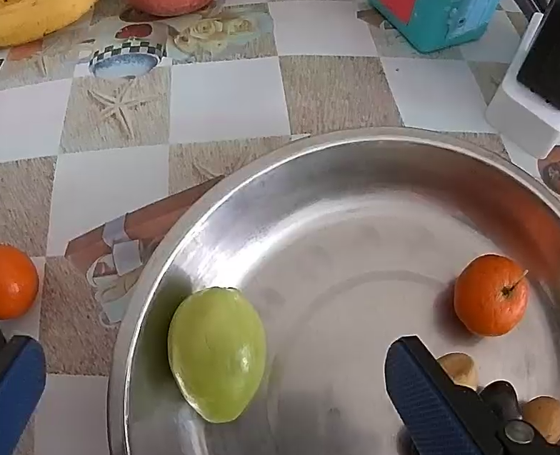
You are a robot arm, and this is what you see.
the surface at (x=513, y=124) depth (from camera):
23.3 centimetres.
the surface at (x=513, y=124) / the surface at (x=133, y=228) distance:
22.5 centimetres.
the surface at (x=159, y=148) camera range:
22.9 centimetres.
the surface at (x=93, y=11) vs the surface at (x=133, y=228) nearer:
The surface at (x=133, y=228).
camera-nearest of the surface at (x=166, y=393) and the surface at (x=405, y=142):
The surface at (x=166, y=393).
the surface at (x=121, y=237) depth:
20.7 centimetres.
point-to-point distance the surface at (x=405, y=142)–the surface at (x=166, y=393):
15.3 centimetres.
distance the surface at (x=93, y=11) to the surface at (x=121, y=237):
20.0 centimetres.
